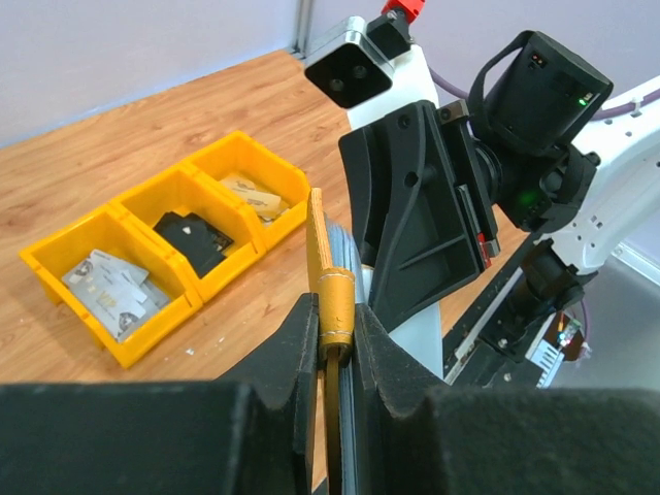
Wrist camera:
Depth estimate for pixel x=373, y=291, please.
21 centimetres.
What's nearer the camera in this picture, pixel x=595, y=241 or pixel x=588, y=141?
Pixel x=588, y=141.
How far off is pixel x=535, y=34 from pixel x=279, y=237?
47 centimetres.
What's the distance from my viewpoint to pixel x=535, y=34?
26 centimetres.
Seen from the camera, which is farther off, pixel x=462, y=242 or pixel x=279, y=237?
Pixel x=279, y=237.
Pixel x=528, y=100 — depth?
27 centimetres.
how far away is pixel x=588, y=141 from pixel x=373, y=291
26 centimetres.
